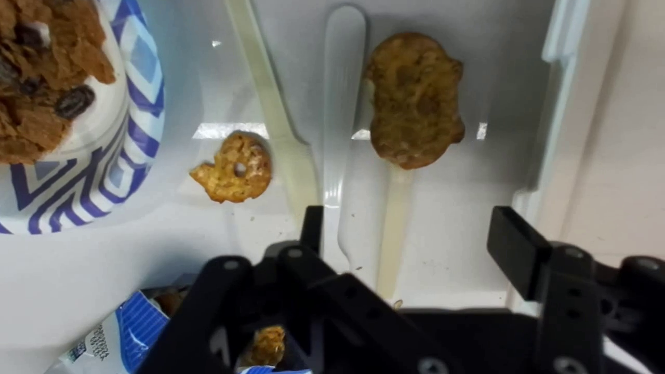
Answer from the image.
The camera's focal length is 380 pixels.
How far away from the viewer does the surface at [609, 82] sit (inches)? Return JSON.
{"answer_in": 6.7}

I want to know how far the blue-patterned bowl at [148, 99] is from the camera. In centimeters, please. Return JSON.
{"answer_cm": 14.5}

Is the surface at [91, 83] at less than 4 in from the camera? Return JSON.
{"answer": false}

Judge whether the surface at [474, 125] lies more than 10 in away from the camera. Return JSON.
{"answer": false}

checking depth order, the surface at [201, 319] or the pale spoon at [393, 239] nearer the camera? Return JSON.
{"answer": "surface at [201, 319]"}

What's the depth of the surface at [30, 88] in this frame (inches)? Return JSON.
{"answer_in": 6.6}

